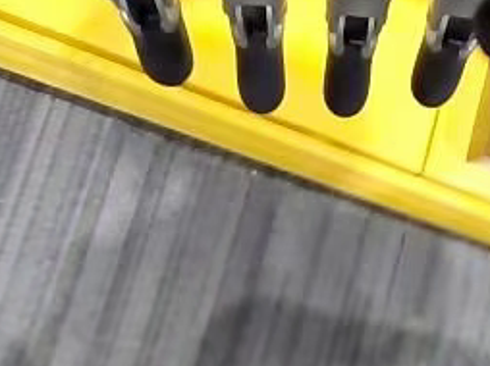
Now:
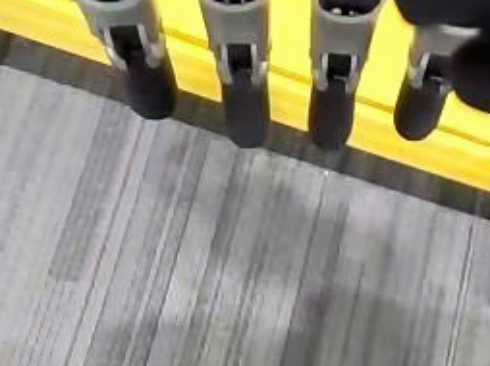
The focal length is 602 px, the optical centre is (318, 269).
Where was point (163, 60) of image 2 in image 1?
moved
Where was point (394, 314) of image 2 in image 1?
[318, 323]
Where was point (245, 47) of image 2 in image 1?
moved
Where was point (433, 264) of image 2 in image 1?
[361, 273]
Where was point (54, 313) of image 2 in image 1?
out of view
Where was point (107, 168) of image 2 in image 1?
[7, 160]
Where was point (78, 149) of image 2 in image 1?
out of view
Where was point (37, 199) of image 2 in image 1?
out of view
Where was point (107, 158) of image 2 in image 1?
[7, 149]
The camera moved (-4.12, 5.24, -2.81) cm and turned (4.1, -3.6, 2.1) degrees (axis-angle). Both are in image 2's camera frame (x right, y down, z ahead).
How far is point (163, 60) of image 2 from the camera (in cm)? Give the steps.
Same point in image 1: it moved, so can't triangulate
Depth by eye ~ 16.9 cm
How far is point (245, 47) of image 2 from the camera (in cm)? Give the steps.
Same point in image 1: it moved, so can't triangulate
Depth by eye ~ 16.8 cm
